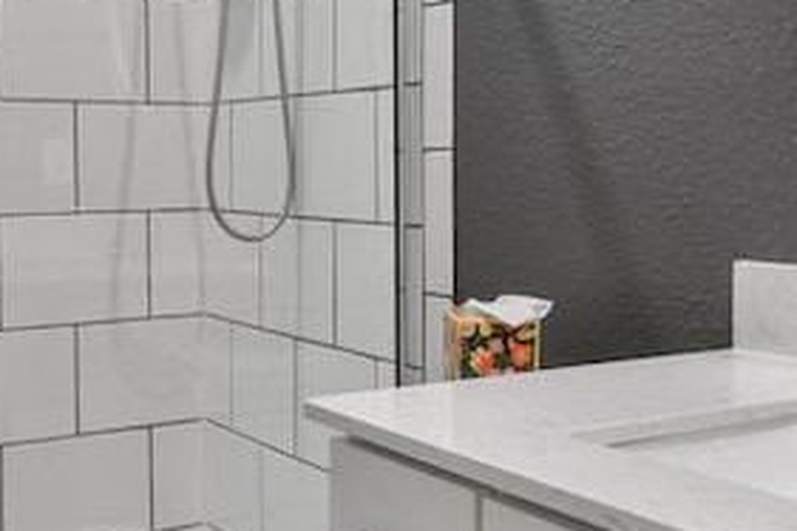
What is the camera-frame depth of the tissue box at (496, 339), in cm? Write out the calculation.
Edges: (447, 344), (542, 344)
Physical size across the line of sight ≈ 11.8 cm
Size in the image = 542 - 447 = 95 px
Focal length ≈ 1360 px
Depth = focal length × physical size / size in the image = 1360 × 11.8 / 95 = 168.9 cm
